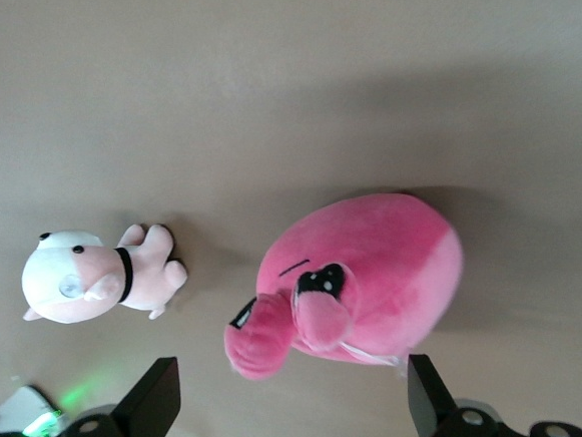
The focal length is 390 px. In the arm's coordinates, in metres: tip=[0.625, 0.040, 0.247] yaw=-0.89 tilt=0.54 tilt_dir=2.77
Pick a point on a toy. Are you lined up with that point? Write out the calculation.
Toy: at (358, 280)
Where the gripper would land: (395, 235)
Offset right in the picture ~ -0.011 m
Offset up in the picture ~ -0.015 m
Picture right, in the arm's axes = (cos(yaw), sin(yaw)) = (cos(-0.89), sin(-0.89)) = (0.629, -0.777)
Picture up, in the arm's axes = (-sin(yaw), cos(yaw)) = (0.777, 0.629)
Move = offset right * picture right + offset up * picture up = -0.011 * (0.629, -0.777) + (-0.015) * (0.777, 0.629) = (-0.019, -0.001) m
New position = tip + move = (0.625, 0.040) + (-0.019, -0.001) = (0.606, 0.039) m
Length of the move = sqrt((-0.019)**2 + (-0.001)**2) = 0.019 m
Lined up (within 0.02 m)? 0.019 < 0.02, so yes
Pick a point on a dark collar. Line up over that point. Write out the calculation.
Dark collar: at (128, 274)
Where the gripper would land: (395, 235)
Offset right in the picture ~ -0.351 m
Offset up in the picture ~ -0.127 m
Picture right, in the arm's axes = (cos(yaw), sin(yaw)) = (cos(-0.89), sin(-0.89)) = (0.629, -0.777)
Picture up, in the arm's axes = (-sin(yaw), cos(yaw)) = (0.777, 0.629)
Move = offset right * picture right + offset up * picture up = -0.351 * (0.629, -0.777) + (-0.127) * (0.777, 0.629) = (-0.319, 0.193) m
New position = tip + move = (0.625, 0.040) + (-0.319, 0.193) = (0.306, 0.233) m
Length of the move = sqrt((-0.319)**2 + 0.193**2) = 0.373 m
Lined up before moving (within 0.02 m)? 0.373 >= 0.02, so no
